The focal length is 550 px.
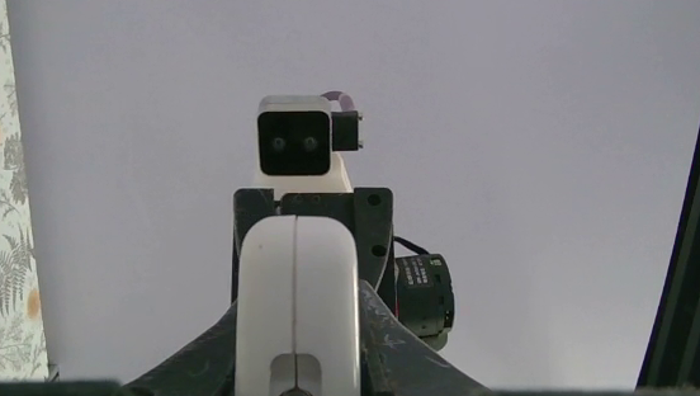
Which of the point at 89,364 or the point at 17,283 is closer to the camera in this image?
the point at 17,283

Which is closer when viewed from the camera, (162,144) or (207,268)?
(162,144)

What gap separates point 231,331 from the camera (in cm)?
9.7

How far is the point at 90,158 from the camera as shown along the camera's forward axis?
71.3 cm

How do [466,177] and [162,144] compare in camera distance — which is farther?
[466,177]

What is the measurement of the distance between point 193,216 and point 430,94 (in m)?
0.37

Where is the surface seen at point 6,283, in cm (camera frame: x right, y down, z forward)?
(-41.1, 10.2, 62.3)

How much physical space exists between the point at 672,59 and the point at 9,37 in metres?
0.87

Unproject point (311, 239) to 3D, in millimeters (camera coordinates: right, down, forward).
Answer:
(-6, 6, 79)

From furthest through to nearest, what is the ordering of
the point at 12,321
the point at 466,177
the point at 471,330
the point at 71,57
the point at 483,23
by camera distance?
the point at 471,330 → the point at 466,177 → the point at 483,23 → the point at 71,57 → the point at 12,321

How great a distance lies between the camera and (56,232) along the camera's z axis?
0.73 metres

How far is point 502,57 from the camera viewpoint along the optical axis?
75.7cm

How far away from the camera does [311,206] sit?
0.970 feet

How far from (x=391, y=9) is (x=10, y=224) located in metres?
0.55

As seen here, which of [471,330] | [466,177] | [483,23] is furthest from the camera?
[471,330]

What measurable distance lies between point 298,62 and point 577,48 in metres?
0.38

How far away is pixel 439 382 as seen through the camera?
7.7 centimetres

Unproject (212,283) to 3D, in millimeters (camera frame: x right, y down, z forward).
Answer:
(-203, 126, 787)

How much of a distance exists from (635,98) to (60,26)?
30.64 inches

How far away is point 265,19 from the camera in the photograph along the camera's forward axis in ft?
2.32

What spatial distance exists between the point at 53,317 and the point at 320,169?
0.64 meters

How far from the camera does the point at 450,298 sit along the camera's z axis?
37.2 centimetres

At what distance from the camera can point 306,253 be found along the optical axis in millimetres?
77
